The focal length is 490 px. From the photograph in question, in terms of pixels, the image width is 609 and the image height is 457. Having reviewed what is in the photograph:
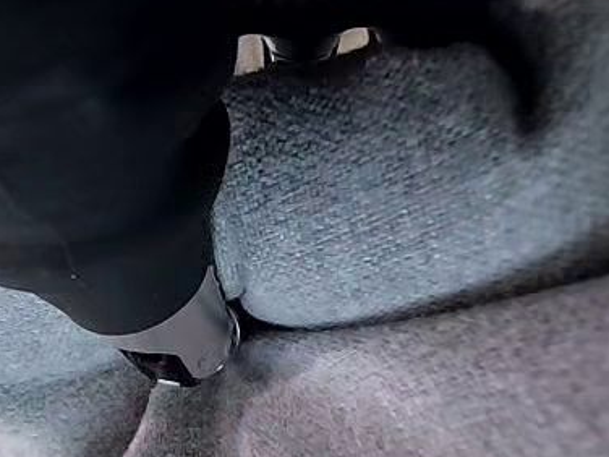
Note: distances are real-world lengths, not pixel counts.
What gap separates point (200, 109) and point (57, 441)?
0.087m

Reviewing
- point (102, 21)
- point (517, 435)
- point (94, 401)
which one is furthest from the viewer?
point (94, 401)

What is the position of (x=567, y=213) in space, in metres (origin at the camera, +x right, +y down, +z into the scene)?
(0.040, -0.002, 0.086)

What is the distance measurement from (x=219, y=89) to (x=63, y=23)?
23 millimetres

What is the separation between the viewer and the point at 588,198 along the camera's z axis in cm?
8.6

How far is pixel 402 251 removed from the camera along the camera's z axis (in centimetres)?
7.8

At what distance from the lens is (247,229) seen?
0.077 m

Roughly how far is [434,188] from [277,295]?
0.030 meters

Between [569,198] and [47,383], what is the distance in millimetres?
105

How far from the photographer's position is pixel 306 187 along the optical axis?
75mm

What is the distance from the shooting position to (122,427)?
0.339 feet

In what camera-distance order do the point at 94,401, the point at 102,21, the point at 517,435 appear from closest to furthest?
the point at 102,21, the point at 517,435, the point at 94,401

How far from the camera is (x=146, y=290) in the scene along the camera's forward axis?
70mm

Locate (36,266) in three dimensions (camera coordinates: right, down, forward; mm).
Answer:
(-38, 5, 64)

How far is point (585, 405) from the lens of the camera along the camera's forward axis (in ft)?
0.237

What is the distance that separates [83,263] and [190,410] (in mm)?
43

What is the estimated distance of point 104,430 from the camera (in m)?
0.103

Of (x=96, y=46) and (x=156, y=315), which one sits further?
(x=156, y=315)

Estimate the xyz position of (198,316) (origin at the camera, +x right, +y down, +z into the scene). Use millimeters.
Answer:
(-18, 15, 83)

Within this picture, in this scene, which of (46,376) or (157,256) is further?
(46,376)

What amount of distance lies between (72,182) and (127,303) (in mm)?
21

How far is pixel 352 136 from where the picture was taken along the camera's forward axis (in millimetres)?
76

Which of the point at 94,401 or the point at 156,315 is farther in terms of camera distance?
the point at 94,401
